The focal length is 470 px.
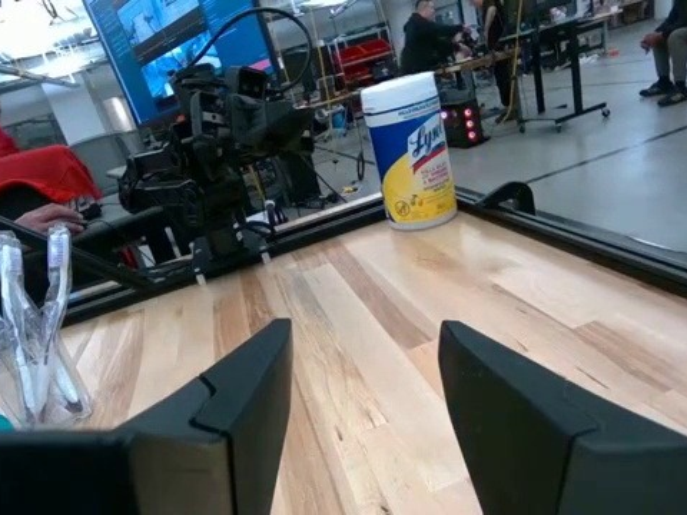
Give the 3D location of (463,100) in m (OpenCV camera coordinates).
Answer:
(1.317, -1.737, 5.201)

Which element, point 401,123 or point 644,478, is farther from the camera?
point 401,123

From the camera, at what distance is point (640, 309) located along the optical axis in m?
0.402

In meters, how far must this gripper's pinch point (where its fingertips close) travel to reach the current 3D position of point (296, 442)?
0.273

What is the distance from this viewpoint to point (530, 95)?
17.847ft

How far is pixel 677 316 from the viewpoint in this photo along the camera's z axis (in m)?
0.381

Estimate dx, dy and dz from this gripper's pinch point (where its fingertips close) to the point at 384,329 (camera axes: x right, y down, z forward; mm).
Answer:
(35, 54, 360)

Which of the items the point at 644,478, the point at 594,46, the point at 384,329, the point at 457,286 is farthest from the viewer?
the point at 594,46

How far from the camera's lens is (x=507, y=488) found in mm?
75

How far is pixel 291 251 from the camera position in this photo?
2.477ft

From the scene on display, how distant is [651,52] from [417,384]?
18.415 feet

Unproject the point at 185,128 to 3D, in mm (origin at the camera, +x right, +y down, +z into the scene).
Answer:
(-221, -180, 635)

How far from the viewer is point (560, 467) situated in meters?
0.061

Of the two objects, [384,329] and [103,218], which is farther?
[103,218]

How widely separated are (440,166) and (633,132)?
414.9cm

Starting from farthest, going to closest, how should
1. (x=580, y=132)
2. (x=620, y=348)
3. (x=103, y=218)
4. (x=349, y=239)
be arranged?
(x=580, y=132) > (x=103, y=218) > (x=349, y=239) > (x=620, y=348)

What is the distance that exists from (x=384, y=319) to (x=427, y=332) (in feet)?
0.184

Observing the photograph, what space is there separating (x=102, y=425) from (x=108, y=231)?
29.38 inches

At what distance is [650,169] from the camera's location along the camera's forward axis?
3138 millimetres

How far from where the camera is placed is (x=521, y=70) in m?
5.214

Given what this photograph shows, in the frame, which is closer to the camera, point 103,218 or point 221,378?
point 221,378

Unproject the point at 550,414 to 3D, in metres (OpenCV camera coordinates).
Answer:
(0.028, 0.021, 0.064)

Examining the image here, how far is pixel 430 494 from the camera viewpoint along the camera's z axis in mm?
282

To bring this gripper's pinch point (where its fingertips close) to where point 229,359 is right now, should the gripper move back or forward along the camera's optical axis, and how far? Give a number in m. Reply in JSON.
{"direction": "back", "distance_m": 0.029}

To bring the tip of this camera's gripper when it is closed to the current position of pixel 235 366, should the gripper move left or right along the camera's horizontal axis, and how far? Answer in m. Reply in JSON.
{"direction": "left", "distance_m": 0.024}

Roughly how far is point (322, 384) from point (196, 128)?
0.344m

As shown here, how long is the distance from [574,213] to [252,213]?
253.2cm
